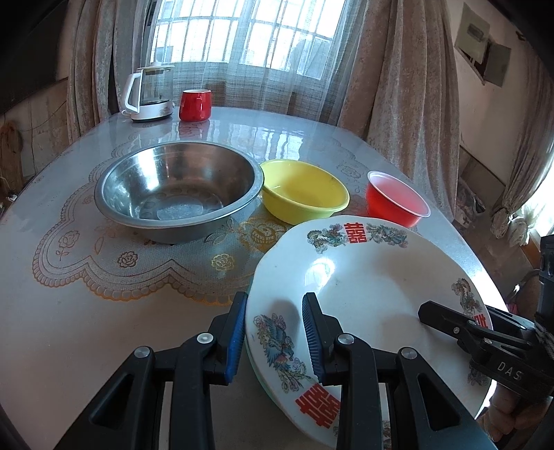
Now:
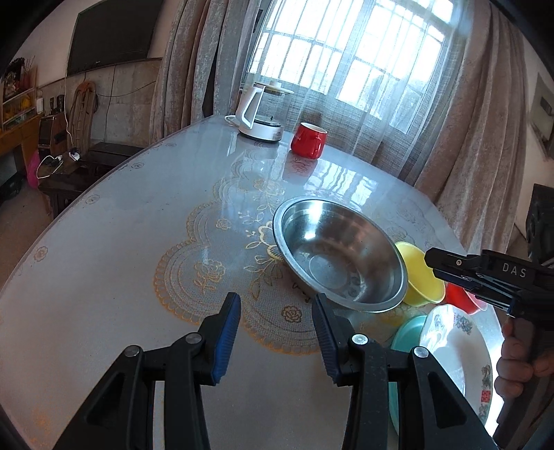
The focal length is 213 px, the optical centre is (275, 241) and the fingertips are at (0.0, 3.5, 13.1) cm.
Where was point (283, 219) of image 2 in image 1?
[107, 179]
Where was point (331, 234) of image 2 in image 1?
[171, 174]
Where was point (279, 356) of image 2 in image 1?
[109, 304]
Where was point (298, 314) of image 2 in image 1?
[134, 258]
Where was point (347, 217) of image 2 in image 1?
[182, 151]
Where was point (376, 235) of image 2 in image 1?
[217, 152]
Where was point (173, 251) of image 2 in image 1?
[48, 233]
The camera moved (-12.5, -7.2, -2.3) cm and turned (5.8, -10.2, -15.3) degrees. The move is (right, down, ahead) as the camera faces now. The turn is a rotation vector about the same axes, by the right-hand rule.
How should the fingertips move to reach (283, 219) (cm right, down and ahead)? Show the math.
Same point in image 1: (107, 179)
Lens distortion: too large to triangulate
Estimated depth: about 22.8 cm
Right of the camera = (x - centre x) * depth / focal length = (283 - 275) * 22.8 / 213 = 0.9 cm
Down from the camera = (y - centre y) * depth / focal length = (219 - 241) * 22.8 / 213 = -2.4 cm
Offset = (right, down, depth) - fingertips = (0.9, -2.4, 22.8) - (0.0, 3.5, 13.1) = (0.9, -5.9, 9.7) cm
If I closed now, would that point be between the fingertips? no
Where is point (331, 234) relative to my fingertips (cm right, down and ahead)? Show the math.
Same point in image 1: (171, 174)
Lens distortion: too large to triangulate
Estimated depth: about 29.3 cm
Right of the camera: about 7.8 cm
Down from the camera: about -1.1 cm
Offset = (right, down, depth) - fingertips = (7.8, -1.1, 29.3) - (0.0, 3.5, 13.1) = (7.8, -4.6, 16.2) cm
If I closed now, would that point be between the fingertips? no
